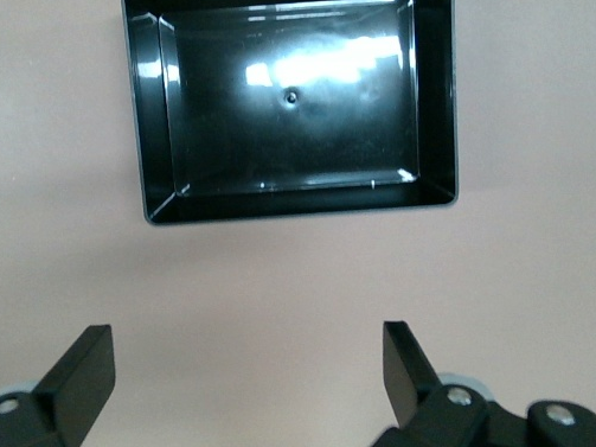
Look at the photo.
- Could you tell me how far to the left or right the box at pixel x=288, y=91 is from the fingers?
- 1.0in right.
- in gripper-cam coordinates, is the box at pixel x=288, y=91 an up move or a down move?
- Up.
- Moving forward 11in along where it's aimed, does the hand stay short of the box at pixel x=288, y=91?
- Yes.
